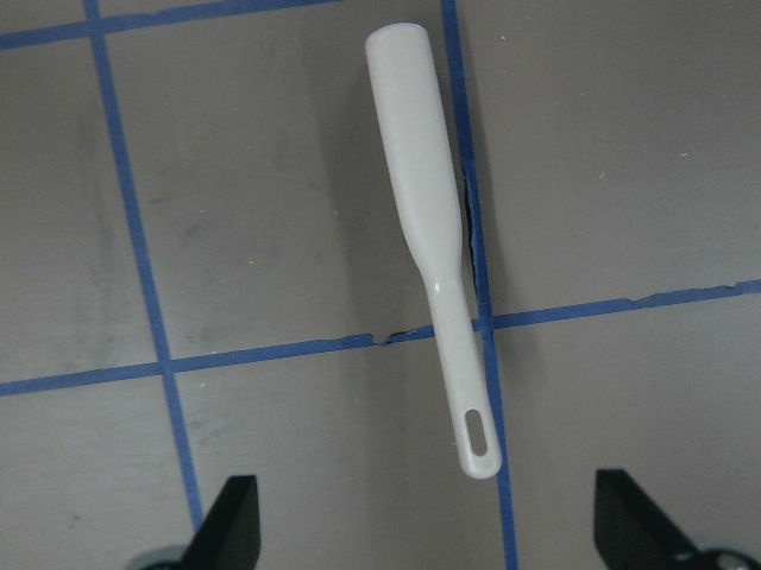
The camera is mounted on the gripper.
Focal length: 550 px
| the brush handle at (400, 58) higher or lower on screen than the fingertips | higher |
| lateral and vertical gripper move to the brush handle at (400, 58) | 4 millimeters to the left, then 174 millimeters up |
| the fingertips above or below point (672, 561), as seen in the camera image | above |
